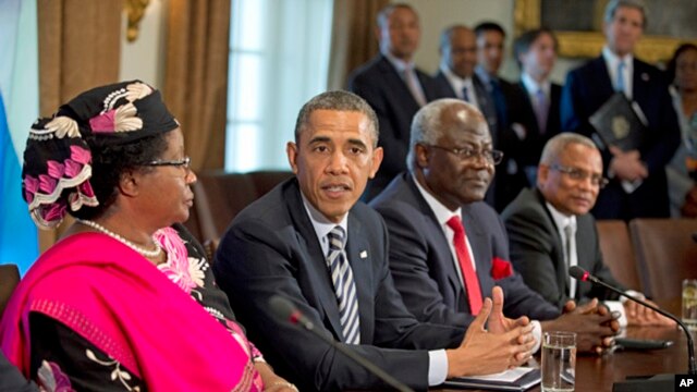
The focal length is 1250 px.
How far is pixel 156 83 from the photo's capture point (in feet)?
19.0

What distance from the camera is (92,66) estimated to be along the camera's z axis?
4977 millimetres

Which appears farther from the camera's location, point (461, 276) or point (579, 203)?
point (579, 203)

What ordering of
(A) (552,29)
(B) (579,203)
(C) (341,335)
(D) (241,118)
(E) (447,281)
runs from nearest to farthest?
(C) (341,335)
(E) (447,281)
(B) (579,203)
(D) (241,118)
(A) (552,29)

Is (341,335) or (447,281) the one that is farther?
(447,281)

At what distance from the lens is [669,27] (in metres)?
8.39

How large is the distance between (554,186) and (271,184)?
56.6 inches

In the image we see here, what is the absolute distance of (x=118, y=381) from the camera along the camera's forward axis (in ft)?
7.77

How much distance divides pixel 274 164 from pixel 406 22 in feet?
3.68

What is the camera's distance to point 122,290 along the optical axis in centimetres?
244

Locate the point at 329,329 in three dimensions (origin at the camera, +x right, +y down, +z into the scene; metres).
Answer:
(-0.05, 0.34, 3.14)

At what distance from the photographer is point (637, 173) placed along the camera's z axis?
21.6ft

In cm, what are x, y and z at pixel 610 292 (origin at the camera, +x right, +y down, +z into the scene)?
(97, 36, 462)

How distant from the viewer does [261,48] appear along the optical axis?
6.71 m

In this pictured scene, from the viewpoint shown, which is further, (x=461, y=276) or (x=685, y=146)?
(x=685, y=146)

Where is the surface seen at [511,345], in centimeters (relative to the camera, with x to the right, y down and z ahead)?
(40, 37, 308)

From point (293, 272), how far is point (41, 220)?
0.77m

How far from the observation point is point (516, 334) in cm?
310

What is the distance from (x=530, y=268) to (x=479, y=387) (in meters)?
1.53

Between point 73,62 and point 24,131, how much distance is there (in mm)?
366

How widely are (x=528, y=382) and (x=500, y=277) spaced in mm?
1071

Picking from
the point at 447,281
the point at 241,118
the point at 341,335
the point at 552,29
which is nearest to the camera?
the point at 341,335

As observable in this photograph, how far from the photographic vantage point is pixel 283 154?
6.95 meters
